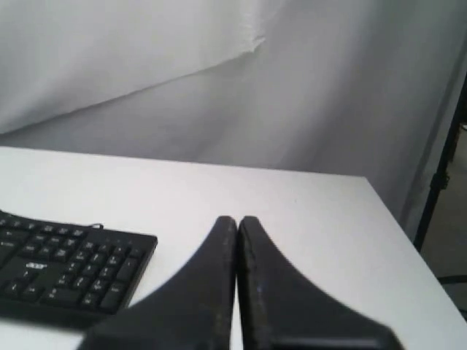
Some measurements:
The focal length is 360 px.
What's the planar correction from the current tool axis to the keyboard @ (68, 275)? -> It's 17.6 cm left and 17.9 cm down in the gripper's frame.
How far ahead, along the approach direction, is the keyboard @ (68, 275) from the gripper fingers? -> 22.5 cm.
